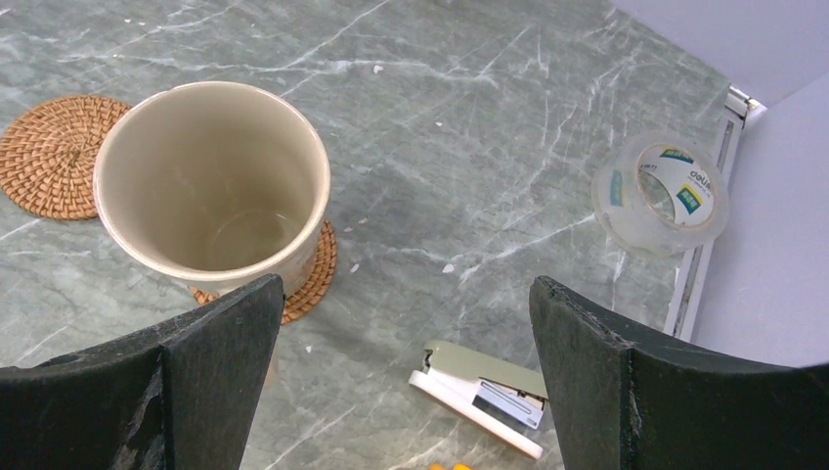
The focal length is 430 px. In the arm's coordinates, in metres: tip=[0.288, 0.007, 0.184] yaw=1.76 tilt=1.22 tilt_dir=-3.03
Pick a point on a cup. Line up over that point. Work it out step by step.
Cup: pixel (211, 176)
Going straight down, the gripper lands at: (361, 336)
Gap right in the picture ≈ -0.097 m
Gap up in the picture ≈ 0.079 m
Picture right, in the arm's axes = (cos(yaw), sin(yaw)) = (cos(1.76), sin(1.76)) = (-0.188, 0.982)
Picture up, in the arm's axes = (-sin(yaw), cos(yaw)) = (-0.982, -0.188)
Move = gap right × picture right + gap up × picture up = -0.097 × (-0.188, 0.982) + 0.079 × (-0.982, -0.188) = (-0.059, -0.110) m
New position = tip + move = (0.288, 0.007) + (-0.059, -0.110) = (0.229, -0.103) m
Length of the move = √((-0.059)² + (-0.110)²) = 0.125 m
Already lined up (within 0.02 m)? 0.125 ≥ 0.02, so no
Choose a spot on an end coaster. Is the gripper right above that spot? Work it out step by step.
End coaster: pixel (53, 137)
Going straight down, the gripper lands at: (361, 336)
Gap right in the picture ≈ -0.228 m
Gap up in the picture ≈ 0.131 m
Picture right, in the arm's axes = (cos(yaw), sin(yaw)) = (cos(1.76), sin(1.76)) = (-0.188, 0.982)
Picture up, in the arm's axes = (-sin(yaw), cos(yaw)) = (-0.982, -0.188)
Move = gap right × picture right + gap up × picture up = -0.228 × (-0.188, 0.982) + 0.131 × (-0.982, -0.188) = (-0.086, -0.249) m
New position = tip + move = (0.288, 0.007) + (-0.086, -0.249) = (0.202, -0.242) m
Length of the move = √((-0.086)² + (-0.249)²) = 0.263 m
Lined up (within 0.02 m)? 0.263 ≥ 0.02, so no
